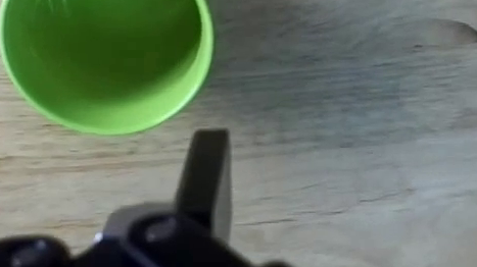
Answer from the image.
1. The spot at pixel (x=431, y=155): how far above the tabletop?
0.0 centimeters
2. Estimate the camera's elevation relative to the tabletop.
39.0 centimeters
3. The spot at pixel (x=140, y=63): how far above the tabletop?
1.8 centimeters
